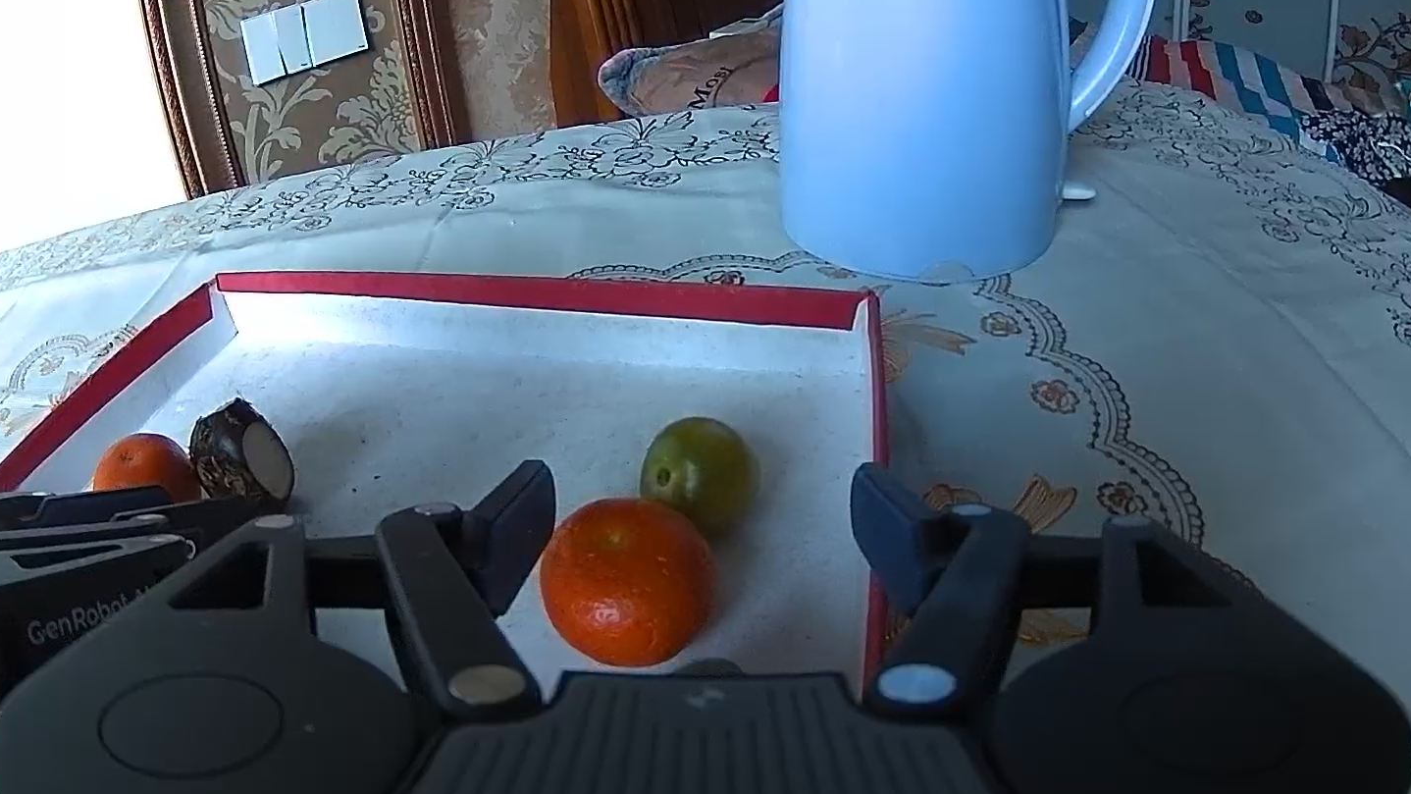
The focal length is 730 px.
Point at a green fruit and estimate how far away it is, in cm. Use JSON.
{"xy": [700, 465], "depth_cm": 19.0}
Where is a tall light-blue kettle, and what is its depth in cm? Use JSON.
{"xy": [933, 98], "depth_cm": 30.1}
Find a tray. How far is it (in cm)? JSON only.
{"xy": [405, 390], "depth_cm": 27.7}
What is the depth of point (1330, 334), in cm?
24.9
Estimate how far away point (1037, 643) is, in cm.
15.2
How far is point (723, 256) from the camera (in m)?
0.364
